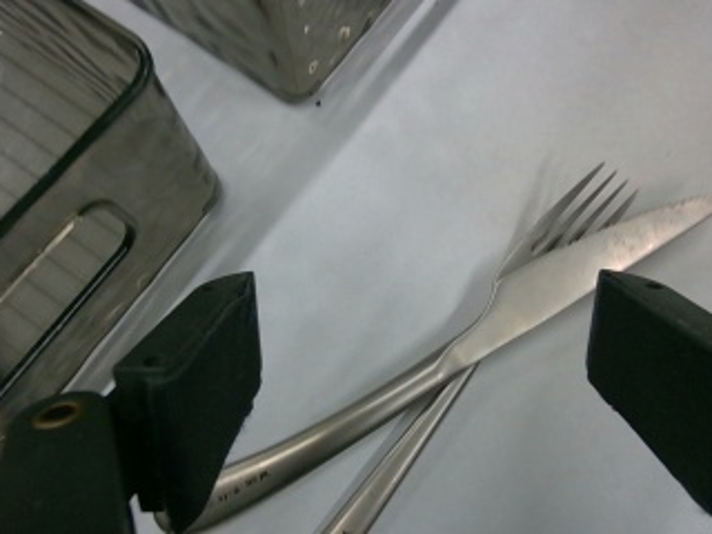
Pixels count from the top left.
(1) If you stretched a string from the fork at (537, 236) straight to the surface at (281, 76), how long would it be (millimetres)?
Solution: About 115 millimetres
(2) What's the distance between the surface at (434, 301) and the surface at (439, 426) (millimetres)?
Solution: About 45 millimetres
(3) At what distance from the camera does the knife at (539, 294) appear (millimetres)?
Solution: About 167 millimetres
(4) Let me check the distance from the surface at (92, 343) to the knife at (539, 294). [millimetres]
Solution: About 155 millimetres
(5) Guess how far the surface at (434, 301) is from the lens. [millimetres]
Solution: About 181 millimetres
(6) So how far is the surface at (506, 92) from the surface at (568, 272) (millimetres)?
Solution: About 83 millimetres
